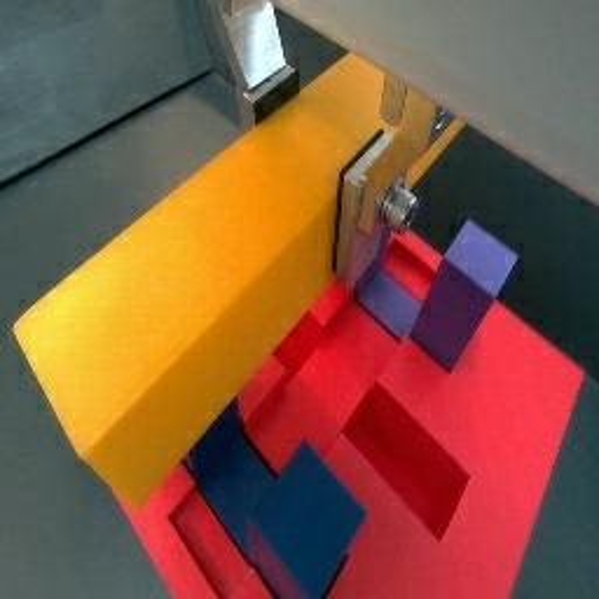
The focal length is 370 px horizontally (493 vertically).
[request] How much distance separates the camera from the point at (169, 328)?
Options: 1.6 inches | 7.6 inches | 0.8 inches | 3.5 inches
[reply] 3.5 inches
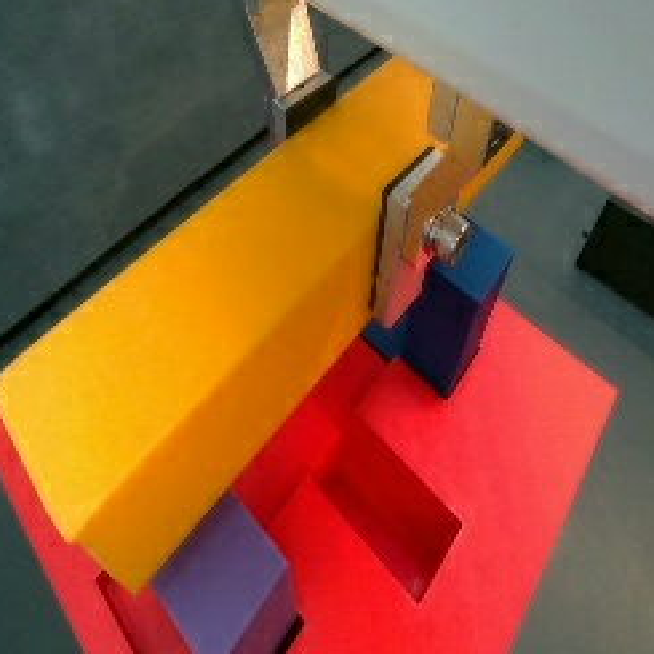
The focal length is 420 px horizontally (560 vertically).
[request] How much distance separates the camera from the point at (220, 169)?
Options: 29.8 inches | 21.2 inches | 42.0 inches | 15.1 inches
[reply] 15.1 inches
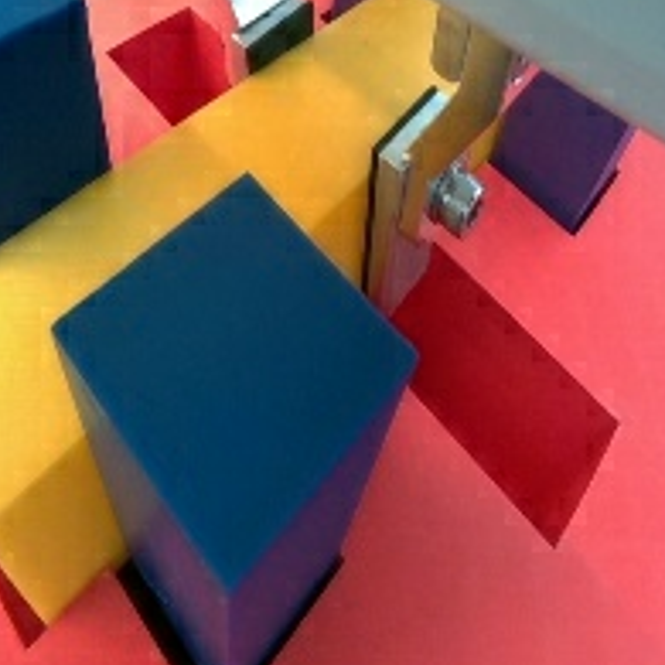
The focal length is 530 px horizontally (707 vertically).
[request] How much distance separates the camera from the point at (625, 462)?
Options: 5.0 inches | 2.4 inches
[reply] 5.0 inches
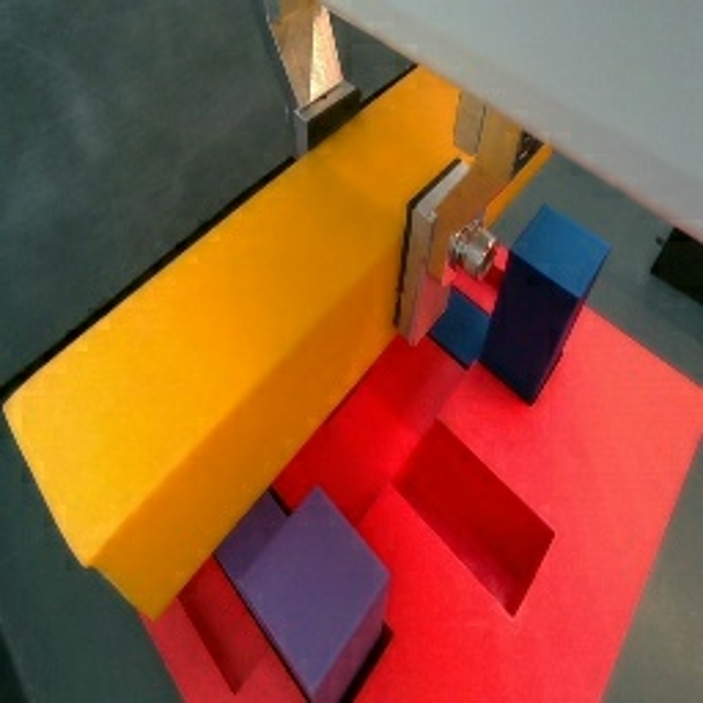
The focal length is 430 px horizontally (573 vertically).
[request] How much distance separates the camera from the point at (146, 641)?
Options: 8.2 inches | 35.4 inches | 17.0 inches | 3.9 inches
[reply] 8.2 inches
